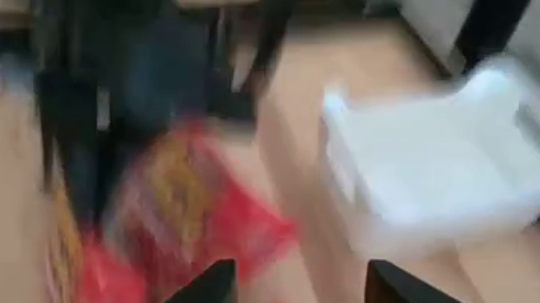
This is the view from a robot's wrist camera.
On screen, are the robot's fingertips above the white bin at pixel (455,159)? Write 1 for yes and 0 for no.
0
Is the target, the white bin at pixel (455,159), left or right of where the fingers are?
right
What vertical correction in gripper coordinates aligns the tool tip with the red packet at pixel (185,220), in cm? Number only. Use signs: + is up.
-8.5
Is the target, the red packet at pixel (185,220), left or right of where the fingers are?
left
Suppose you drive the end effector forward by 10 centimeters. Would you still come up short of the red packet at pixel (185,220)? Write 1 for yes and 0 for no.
1
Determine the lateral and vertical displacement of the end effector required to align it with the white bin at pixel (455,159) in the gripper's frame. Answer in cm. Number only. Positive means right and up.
(18.3, -7.6)
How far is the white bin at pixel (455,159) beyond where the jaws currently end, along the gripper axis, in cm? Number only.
36.4
